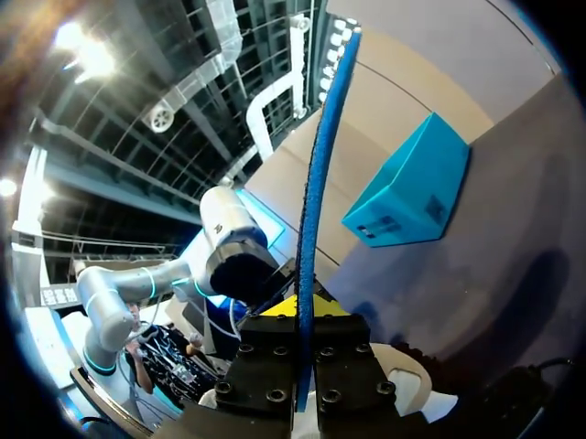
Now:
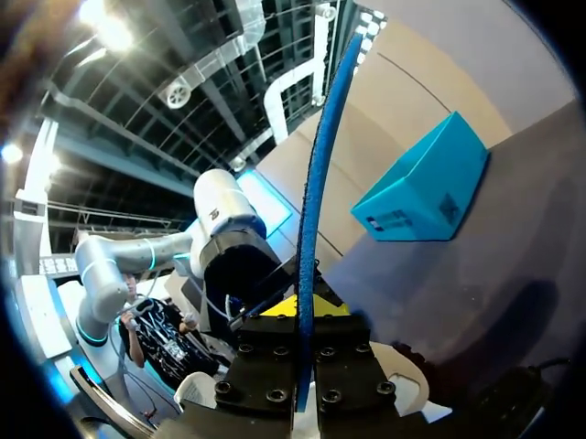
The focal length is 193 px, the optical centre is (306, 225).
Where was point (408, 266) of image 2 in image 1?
[402, 269]
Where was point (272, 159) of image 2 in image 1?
[260, 177]
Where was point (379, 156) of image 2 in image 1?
[365, 163]
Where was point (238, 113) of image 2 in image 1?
[222, 133]
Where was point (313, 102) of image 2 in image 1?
[295, 115]
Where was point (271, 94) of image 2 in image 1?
[253, 111]
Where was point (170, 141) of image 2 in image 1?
[157, 165]
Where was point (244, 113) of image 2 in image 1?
[228, 132]
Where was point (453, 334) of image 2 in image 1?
[450, 327]
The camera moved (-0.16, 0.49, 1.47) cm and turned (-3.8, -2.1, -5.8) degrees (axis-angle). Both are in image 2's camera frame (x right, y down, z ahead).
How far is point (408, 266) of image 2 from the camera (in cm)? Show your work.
In image 1: (402, 269)
Lens distortion: too large to triangulate
Estimated depth: about 33.9 cm
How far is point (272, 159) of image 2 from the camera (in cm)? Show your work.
In image 1: (260, 177)
Lens distortion: small
Without the rotation = (260, 177) rotated by (3.8, 2.1, 5.8) degrees = (272, 159)
Shift in x = 272 - 272 = 0 px, too small to triangulate
Estimated depth: about 201.5 cm
